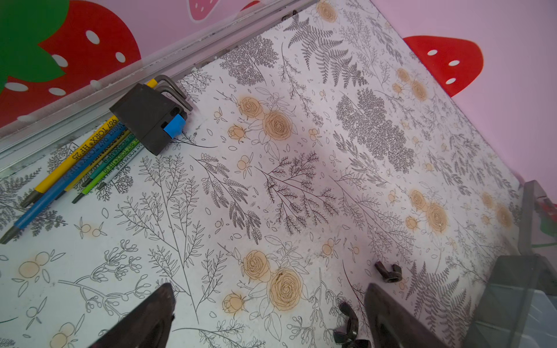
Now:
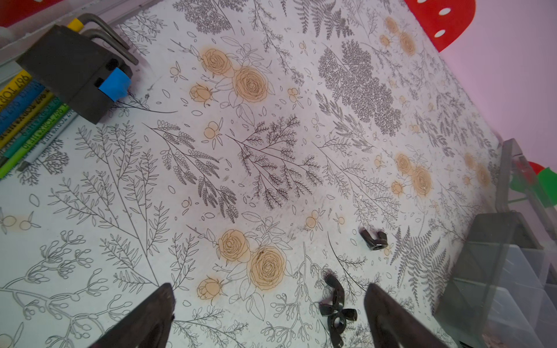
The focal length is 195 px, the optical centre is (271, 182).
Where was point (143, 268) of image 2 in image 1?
[179, 278]
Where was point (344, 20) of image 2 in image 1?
[359, 72]
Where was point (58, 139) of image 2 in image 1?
[127, 166]
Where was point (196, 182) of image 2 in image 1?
[228, 206]
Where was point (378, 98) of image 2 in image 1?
[392, 138]
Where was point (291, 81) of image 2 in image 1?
[312, 122]
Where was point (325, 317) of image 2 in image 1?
[340, 346]
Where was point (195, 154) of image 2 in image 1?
[229, 182]
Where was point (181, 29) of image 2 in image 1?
[224, 82]
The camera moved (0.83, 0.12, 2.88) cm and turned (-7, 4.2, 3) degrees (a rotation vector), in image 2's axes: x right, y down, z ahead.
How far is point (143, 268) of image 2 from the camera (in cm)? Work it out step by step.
Same point in image 1: (179, 278)
Lens distortion: small, but non-square pixels can throw off triangulation
Estimated depth ≈ 16.0 cm
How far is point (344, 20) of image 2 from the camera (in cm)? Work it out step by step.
Same point in image 1: (359, 72)
Lens distortion: small, but non-square pixels can throw off triangulation
Estimated depth ≈ 28.6 cm
